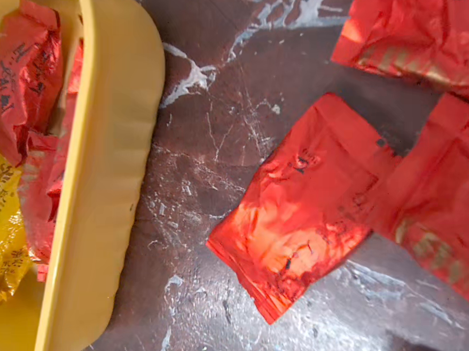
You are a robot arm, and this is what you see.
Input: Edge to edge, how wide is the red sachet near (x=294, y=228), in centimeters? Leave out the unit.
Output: 5.3
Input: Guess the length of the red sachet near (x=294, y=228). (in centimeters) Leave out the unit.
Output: 9.7
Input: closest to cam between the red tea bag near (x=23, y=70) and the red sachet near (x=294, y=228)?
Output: red sachet
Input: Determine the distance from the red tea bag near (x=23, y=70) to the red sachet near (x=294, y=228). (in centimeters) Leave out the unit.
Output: 19.3
